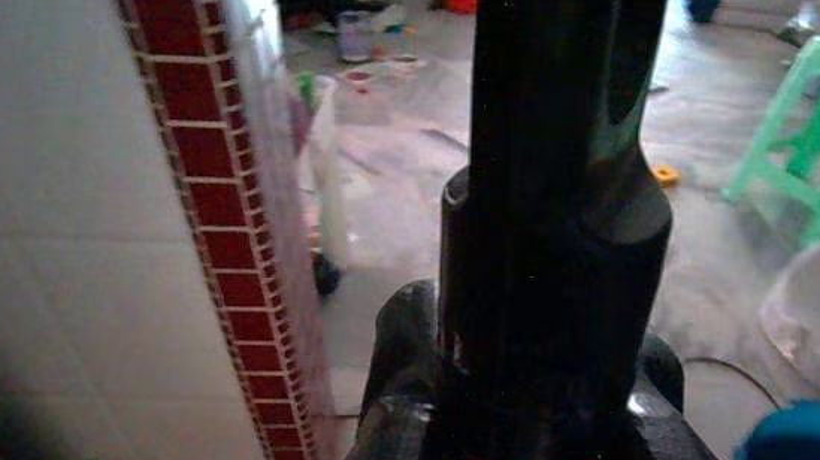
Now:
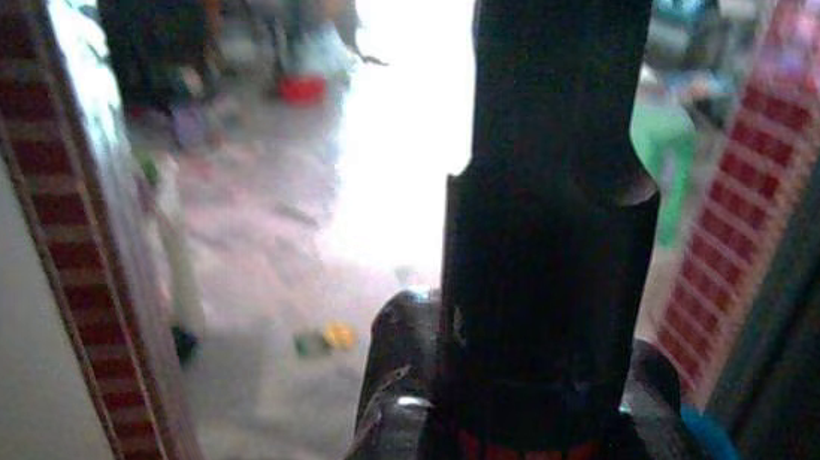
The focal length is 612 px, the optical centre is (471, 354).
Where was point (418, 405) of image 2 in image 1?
on the gripper
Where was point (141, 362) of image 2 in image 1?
[280, 318]
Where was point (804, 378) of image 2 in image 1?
out of view
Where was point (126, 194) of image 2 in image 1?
[276, 133]
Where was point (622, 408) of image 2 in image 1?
on the gripper
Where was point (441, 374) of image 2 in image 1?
on the gripper
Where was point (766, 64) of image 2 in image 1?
out of view
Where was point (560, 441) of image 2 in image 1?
on the gripper
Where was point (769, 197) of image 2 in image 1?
out of view
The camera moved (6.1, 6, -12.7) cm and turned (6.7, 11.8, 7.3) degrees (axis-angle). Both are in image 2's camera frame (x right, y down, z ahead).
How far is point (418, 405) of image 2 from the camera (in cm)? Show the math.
Same point in image 1: it moves with the camera, so can't triangulate
Depth ≈ 8.0 cm
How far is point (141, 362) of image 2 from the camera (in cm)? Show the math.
Same point in image 1: (280, 318)
Lens distortion: small
Without the rotation = (280, 318) rotated by (-6.7, -11.8, -7.3) degrees = (131, 425)
Disparity in y = 425 - 362 = 63 px
Pixels from centre = 425 - 354 = 71 px
Depth = (focal length × move down - pixels from centre × move ahead) / disparity = (612 × 6 - 71 × (-12.7)) / 63 = (3672 - (-901.7)) / 63 = 4573.7 / 63 = 72.6 cm
